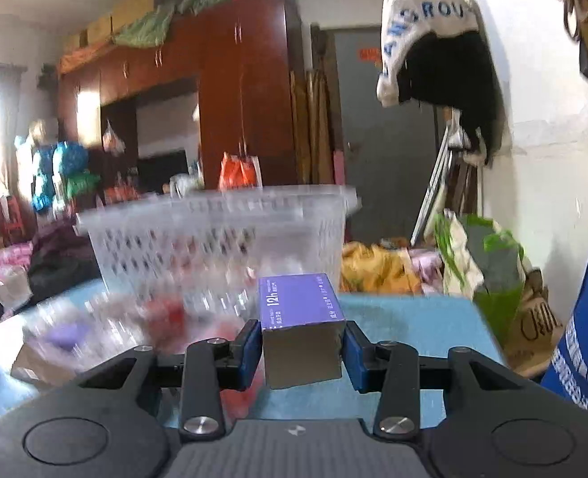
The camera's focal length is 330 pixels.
From the camera, how far is the point at (289, 299)? Tell me briefly.
Answer:
The range from the camera to the point at (289, 299) is 13.4 centimetres.
From the camera, how far is the point at (108, 23)? Tell me briefly.
Answer:
The range from the camera to the point at (108, 23) is 249.5 centimetres.
From the camera, how far is the point at (447, 133)? Tell me briefly.
Answer:
The range from the camera to the point at (447, 133) is 165.3 centimetres.
